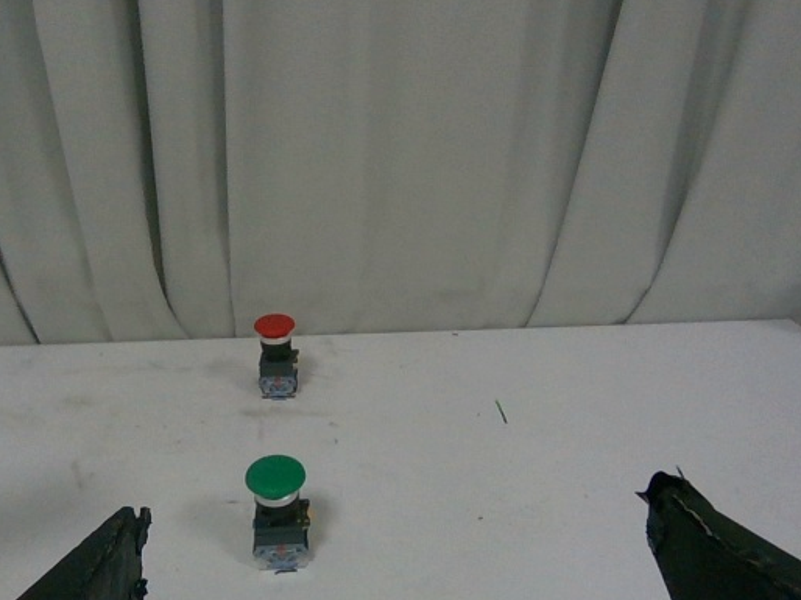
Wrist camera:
**Question:** Would you say the green button at column 278, row 476 is less than 40 centimetres from the gripper's fingertips? Reply YES or NO.
**Answer:** YES.

